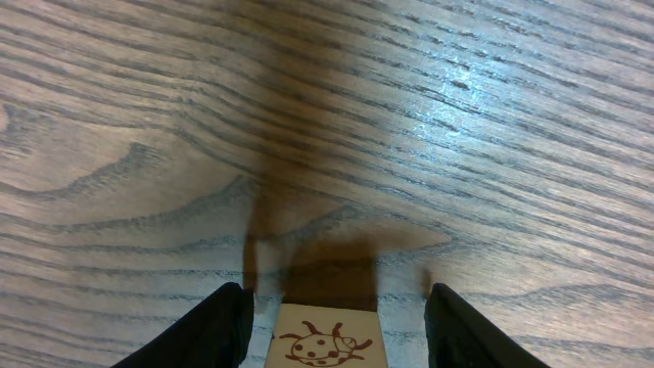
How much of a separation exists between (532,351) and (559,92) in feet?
0.262

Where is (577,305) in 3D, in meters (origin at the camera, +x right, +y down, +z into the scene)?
(0.076, 0.037, 0.101)

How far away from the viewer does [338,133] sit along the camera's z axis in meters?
0.090

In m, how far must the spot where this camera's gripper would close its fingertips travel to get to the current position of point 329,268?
0.010

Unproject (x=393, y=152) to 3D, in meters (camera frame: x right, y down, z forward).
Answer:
(0.018, -0.009, 0.091)

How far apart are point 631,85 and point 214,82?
4.25 inches

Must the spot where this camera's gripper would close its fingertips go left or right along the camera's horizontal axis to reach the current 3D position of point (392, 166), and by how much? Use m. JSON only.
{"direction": "right", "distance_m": 0.019}

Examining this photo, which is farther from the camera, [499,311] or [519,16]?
[499,311]

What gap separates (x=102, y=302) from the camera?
0.347 feet

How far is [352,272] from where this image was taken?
10.0 centimetres

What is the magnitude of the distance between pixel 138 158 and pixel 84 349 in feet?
0.233

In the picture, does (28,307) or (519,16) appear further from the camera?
(28,307)

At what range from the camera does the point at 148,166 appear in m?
0.094

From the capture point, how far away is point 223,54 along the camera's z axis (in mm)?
86

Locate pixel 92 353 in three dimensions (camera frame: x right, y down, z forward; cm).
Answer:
(-8.0, 5.7, 11.1)

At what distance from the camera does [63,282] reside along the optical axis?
105 millimetres

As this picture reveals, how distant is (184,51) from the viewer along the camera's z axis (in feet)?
0.282

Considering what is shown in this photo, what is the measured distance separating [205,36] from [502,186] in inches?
3.51

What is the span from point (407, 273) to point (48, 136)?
0.363 ft

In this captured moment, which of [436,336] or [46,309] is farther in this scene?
[46,309]

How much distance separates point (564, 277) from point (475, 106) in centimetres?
5.9

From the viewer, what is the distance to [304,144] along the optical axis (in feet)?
0.299

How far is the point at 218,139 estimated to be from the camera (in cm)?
9.2

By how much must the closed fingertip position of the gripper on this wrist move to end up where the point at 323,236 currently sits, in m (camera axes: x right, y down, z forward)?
(-0.001, -0.019, 0.002)
